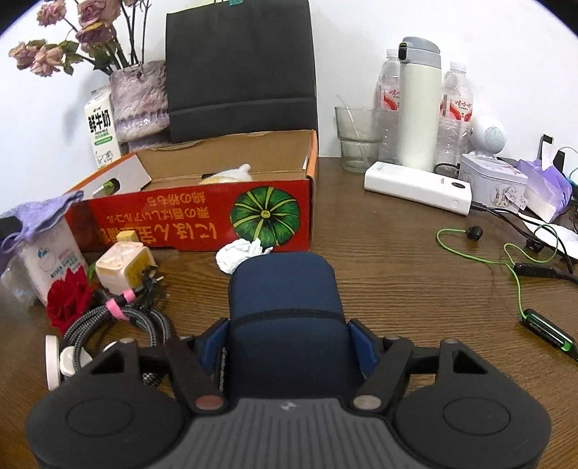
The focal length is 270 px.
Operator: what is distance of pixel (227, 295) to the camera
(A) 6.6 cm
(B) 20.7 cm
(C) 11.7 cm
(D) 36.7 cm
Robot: B
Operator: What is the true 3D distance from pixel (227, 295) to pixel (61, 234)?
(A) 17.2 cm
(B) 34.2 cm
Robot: A
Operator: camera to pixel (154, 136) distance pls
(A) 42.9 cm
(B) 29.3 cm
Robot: A
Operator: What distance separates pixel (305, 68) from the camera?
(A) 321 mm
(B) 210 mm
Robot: A
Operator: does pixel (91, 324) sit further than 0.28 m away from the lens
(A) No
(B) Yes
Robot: A
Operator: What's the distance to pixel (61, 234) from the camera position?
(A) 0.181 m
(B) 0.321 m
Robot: A
